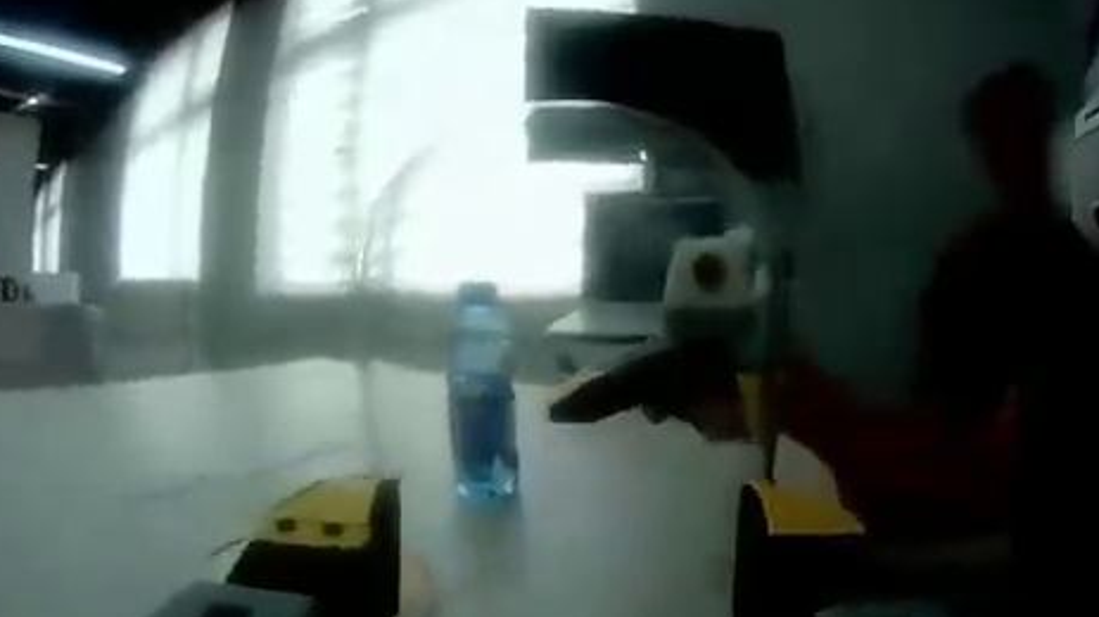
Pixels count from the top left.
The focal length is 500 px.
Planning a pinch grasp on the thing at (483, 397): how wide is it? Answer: The estimated width of the thing at (483, 397) is 6.3 cm.
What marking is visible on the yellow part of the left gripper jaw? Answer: The yellow part bears two small dark spots.
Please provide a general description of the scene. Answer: A blue, transparent bottle stands upright on a pale surface in a dim room with bright windows behind it. A dark figure is visible on the right, and a hand extends inward near a white and black object. Black and yellow jaws appear at the lower edge of the view.
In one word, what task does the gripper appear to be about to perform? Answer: Grasping
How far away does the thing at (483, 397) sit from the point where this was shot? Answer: The thing at (483, 397) appears at a camera distance of 44.3 cm.
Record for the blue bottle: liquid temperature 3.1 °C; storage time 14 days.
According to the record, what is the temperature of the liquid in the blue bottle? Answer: The recorded liquid temperature is 3.1 °C.
